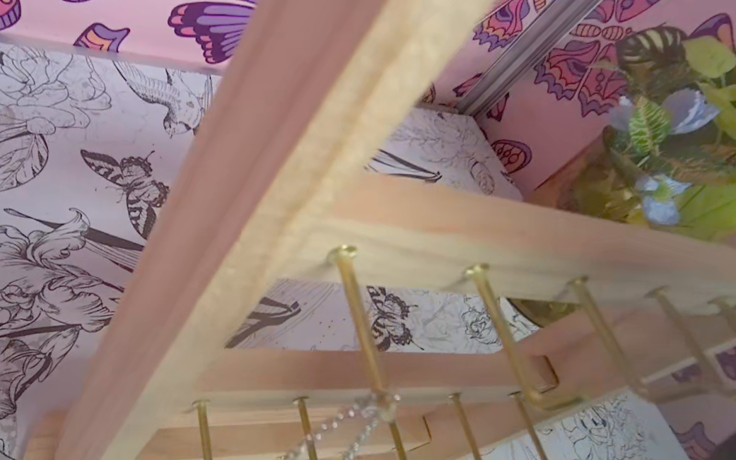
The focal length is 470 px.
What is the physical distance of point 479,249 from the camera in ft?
0.397

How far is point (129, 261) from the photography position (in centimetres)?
33.8

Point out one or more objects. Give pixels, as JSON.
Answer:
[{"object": "gold hook", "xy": [382, 409]}]

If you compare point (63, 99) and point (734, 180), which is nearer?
point (63, 99)

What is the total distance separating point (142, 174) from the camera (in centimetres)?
38.8

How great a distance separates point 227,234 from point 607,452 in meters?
0.587

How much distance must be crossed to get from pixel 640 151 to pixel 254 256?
455 mm

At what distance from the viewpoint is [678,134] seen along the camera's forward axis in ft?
1.521

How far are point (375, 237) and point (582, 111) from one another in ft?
2.415

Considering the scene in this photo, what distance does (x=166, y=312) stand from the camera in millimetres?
105

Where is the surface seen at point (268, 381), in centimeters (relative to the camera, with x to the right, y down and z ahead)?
(-3.7, 5.2, 16.9)

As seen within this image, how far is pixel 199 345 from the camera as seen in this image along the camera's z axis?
0.342 feet

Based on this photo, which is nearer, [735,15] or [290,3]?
[290,3]

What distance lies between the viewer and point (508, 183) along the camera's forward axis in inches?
30.64

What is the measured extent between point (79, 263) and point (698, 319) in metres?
0.343

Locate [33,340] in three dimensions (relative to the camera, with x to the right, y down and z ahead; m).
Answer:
(-0.217, 0.068, 0.267)

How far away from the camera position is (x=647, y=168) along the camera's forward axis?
469mm

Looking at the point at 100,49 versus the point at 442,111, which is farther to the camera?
the point at 442,111
